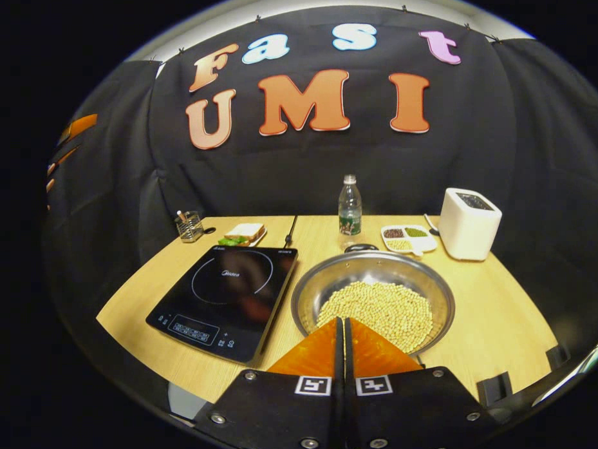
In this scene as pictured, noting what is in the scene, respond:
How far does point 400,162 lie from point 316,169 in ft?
1.09

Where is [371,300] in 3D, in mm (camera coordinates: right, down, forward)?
(126, 156, 332)

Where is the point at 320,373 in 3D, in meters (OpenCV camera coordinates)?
(0.005, 0.078, 0.072)

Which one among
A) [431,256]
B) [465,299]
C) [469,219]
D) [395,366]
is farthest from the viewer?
[431,256]

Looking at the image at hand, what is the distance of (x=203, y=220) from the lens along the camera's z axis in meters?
0.88

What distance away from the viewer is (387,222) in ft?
2.24

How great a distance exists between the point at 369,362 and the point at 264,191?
83.4cm

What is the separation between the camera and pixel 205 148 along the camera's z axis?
819mm

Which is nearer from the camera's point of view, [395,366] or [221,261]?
[395,366]

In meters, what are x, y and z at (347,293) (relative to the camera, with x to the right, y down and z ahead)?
(0.086, 0.147, 0.359)

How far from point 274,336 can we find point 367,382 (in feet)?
0.91

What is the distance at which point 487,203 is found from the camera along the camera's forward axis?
1.242 feet

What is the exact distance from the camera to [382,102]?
606 mm

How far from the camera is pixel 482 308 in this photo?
0.24 metres

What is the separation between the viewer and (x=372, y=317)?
29.4 centimetres

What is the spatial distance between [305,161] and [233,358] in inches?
29.18

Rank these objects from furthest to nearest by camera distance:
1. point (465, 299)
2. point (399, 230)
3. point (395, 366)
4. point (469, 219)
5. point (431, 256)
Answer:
point (399, 230)
point (431, 256)
point (469, 219)
point (465, 299)
point (395, 366)

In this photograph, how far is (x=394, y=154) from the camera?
699mm

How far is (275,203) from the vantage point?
876 millimetres

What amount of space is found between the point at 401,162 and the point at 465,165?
293mm

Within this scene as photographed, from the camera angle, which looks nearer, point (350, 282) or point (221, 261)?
point (350, 282)

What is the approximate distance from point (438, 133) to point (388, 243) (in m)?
0.57
